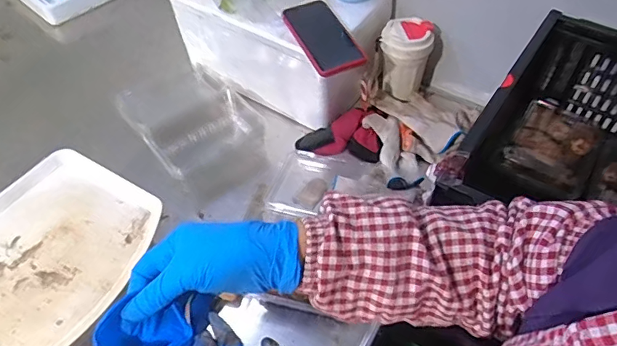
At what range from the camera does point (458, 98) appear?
35.31 inches

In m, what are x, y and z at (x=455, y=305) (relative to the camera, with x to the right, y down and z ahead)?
(0.117, 0.105, 0.367)

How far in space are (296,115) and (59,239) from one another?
1.432 ft

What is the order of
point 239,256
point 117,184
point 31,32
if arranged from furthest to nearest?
point 31,32 > point 117,184 > point 239,256

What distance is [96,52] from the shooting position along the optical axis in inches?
43.73

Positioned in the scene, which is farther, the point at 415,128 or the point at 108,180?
the point at 415,128

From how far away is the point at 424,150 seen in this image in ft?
2.60

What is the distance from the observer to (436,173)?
1.603 feet

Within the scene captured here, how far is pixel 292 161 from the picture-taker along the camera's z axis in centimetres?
79.7

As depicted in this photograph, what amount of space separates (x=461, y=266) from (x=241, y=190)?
0.47 meters

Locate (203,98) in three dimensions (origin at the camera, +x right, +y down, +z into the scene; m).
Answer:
(-0.206, -0.148, 0.934)

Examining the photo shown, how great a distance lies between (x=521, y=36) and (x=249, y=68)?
0.49 meters

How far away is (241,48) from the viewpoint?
32.42 inches

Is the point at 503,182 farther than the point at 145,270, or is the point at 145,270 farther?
the point at 503,182

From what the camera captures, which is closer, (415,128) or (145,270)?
(145,270)

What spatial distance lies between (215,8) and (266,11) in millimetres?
130

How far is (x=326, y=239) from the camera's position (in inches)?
13.94

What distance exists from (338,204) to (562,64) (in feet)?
1.78

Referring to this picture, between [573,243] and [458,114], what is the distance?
58.5cm

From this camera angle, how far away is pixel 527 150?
727 mm

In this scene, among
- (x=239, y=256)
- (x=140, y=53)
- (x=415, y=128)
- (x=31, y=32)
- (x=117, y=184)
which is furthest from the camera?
(x=31, y=32)

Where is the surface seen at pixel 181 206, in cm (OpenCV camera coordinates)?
(-20.2, 5.4, 76.8)

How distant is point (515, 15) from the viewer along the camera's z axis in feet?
2.50
